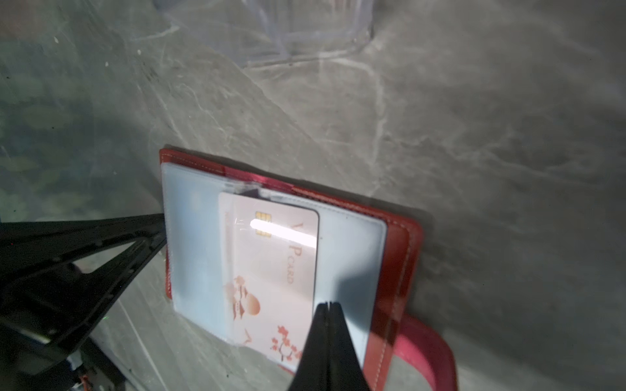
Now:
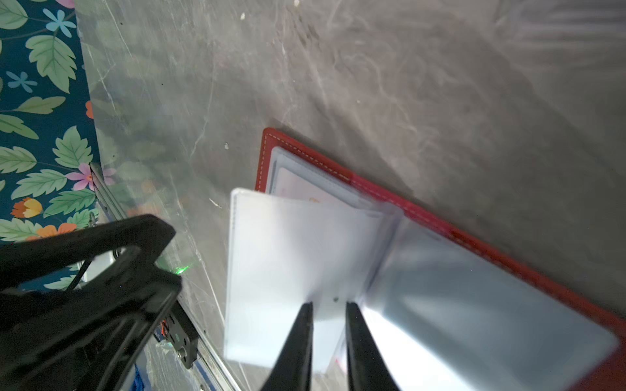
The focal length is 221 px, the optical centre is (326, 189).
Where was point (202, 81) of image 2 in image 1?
[86, 119]
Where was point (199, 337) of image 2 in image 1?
[125, 380]
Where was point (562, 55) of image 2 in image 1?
[268, 72]
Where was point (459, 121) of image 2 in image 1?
[240, 119]
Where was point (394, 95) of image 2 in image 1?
[207, 109]
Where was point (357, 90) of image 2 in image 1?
[187, 109]
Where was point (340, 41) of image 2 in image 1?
[170, 76]
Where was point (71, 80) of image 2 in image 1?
out of view
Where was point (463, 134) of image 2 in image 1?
[244, 127]
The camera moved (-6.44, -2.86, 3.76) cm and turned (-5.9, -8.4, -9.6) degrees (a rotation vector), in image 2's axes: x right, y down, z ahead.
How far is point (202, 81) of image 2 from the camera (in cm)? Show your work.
Match in image 1: (86, 119)
Lens distortion: small
Without the rotation = (86, 119) rotated by (5.9, 8.4, 9.6) degrees = (154, 70)
Shift in x = 154 − 202 = -48 px
Pixels from centre = 154 − 326 = -172 px
Depth = (focal length × move right − pixels from centre × move ahead) ÷ shift = (221 × (-6.44) − (-172) × 3.76) ÷ (-48) = (-1423.24 − (-646.72)) ÷ (-48) = -776.52 ÷ (-48) = 16.2 cm
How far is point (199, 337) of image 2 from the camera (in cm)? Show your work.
Match in image 1: (125, 380)
Lens distortion: small, but non-square pixels can throw off triangulation
Depth by eye ≈ 27.3 cm
